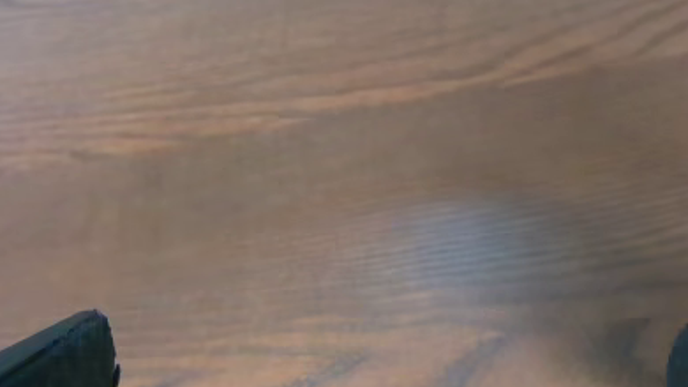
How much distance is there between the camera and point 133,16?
56.0 centimetres

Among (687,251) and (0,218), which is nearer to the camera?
(687,251)

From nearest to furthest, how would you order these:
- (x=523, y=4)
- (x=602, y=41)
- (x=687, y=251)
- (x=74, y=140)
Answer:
(x=687, y=251) → (x=602, y=41) → (x=523, y=4) → (x=74, y=140)

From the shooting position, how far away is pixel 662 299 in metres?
0.310

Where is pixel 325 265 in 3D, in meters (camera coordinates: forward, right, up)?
(0.373, -0.011, -0.046)

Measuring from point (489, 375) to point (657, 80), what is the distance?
0.234m

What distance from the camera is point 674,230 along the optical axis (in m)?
0.326

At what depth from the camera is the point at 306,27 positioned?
19.42 inches

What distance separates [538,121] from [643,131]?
6.8cm

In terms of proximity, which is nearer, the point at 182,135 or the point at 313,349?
the point at 313,349

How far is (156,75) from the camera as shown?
50.7 centimetres

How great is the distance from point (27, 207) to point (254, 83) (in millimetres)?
201

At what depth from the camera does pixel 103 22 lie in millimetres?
568

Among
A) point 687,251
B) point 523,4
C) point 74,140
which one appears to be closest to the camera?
point 687,251

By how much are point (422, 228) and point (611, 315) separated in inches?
4.78

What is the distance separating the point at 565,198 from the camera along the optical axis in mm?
354

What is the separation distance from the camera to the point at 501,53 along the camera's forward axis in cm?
42.5

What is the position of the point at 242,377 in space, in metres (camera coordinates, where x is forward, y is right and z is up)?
(0.351, -0.059, -0.108)

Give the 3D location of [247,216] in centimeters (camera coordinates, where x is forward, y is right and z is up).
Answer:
(40.7, -6.6, -1.5)

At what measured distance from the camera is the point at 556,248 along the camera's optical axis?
0.339 meters

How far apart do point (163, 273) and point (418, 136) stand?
199mm

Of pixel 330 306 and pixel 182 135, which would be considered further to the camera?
pixel 182 135

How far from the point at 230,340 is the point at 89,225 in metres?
0.155
